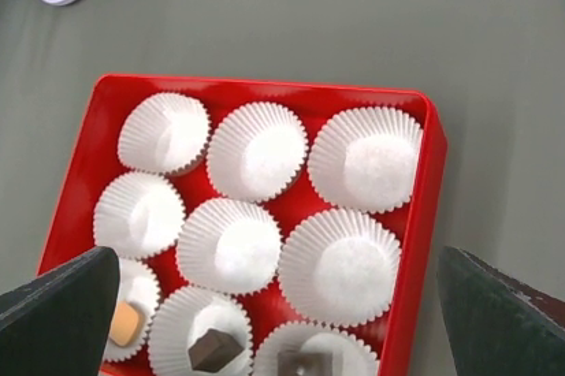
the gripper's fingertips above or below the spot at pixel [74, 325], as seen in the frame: above
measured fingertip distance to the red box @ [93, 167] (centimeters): 28.8
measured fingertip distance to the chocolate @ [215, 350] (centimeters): 21.4
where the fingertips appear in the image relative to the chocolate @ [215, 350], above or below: above
